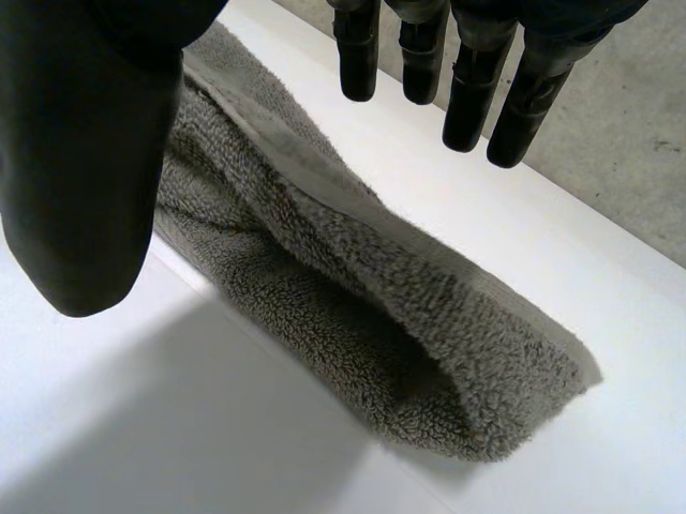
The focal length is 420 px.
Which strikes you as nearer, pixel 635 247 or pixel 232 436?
pixel 232 436

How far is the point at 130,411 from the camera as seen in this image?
143 mm

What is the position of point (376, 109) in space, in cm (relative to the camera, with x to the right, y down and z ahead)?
(4.3, -16.5, 48.5)

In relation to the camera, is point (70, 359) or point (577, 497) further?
point (577, 497)

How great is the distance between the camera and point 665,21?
47.3cm

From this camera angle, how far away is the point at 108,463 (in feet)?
0.432

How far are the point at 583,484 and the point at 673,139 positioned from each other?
0.490m

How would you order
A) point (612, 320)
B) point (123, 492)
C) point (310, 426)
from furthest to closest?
point (612, 320) → point (310, 426) → point (123, 492)

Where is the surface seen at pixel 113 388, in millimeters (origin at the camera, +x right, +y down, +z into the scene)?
(-79, 47, 147)

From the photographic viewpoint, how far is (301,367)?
0.177 m

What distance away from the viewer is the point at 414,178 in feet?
1.291

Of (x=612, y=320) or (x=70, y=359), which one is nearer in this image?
(x=70, y=359)

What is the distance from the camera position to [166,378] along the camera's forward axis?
155mm

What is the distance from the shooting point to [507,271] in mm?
338

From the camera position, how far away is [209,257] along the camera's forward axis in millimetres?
192

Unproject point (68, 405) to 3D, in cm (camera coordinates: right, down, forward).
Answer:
(-9.0, 5.0, 13.9)

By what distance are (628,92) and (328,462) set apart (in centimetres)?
57.5

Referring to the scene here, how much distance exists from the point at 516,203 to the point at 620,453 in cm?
27.8

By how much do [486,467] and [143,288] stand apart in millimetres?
164

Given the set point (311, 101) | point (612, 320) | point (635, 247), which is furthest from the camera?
point (635, 247)

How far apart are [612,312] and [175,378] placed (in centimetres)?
35.5

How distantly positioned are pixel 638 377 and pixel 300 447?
0.262 meters

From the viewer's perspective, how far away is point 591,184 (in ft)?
1.860
